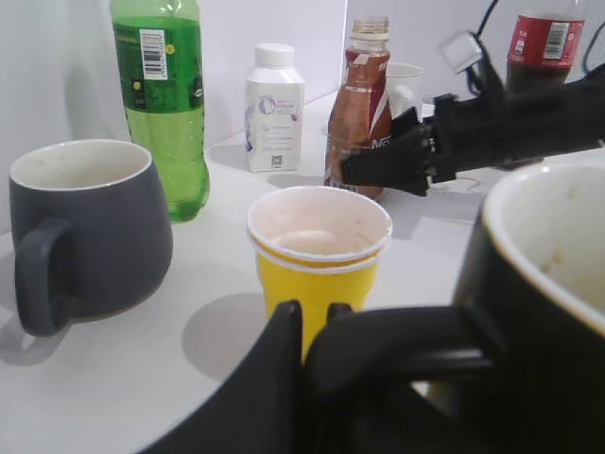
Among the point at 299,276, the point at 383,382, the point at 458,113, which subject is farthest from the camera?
the point at 458,113

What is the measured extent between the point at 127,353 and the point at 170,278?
6.9cm

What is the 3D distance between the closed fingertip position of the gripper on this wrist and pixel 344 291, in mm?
96

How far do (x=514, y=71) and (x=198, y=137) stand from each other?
33.3 centimetres

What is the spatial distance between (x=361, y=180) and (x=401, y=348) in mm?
324

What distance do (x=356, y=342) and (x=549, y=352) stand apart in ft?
0.084

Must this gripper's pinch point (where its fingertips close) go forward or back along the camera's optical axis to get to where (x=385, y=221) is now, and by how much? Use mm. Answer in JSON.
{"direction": "forward", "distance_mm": 115}

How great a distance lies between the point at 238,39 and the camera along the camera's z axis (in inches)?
21.50

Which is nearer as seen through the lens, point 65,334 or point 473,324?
point 473,324

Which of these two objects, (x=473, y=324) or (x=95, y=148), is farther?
(x=95, y=148)

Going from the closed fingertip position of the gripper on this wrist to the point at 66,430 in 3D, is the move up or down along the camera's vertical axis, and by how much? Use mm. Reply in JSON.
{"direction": "down", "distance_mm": 65}

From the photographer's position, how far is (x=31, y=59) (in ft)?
1.159

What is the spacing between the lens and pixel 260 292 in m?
0.307

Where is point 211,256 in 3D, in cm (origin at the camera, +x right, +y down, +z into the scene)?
(-6.8, 3.4, 34.3)

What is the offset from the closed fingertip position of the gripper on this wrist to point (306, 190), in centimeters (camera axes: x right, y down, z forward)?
(-0.1, -4.7, 14.1)

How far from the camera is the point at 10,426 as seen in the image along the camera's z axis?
0.214 m

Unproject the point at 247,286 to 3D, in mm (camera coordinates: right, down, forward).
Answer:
(-37, 51, 313)

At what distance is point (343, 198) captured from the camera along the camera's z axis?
25.8 cm

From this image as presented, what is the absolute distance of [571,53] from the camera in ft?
1.519

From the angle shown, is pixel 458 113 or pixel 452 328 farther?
pixel 458 113

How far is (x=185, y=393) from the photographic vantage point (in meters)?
0.234

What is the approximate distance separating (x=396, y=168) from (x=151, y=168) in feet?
0.613

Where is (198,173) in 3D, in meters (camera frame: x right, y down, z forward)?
(-0.087, -0.031, 0.390)

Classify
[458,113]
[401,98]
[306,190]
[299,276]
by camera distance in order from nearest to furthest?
1. [299,276]
2. [306,190]
3. [458,113]
4. [401,98]

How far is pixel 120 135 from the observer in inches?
17.55

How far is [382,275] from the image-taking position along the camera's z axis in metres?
0.331

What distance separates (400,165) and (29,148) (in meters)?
0.293
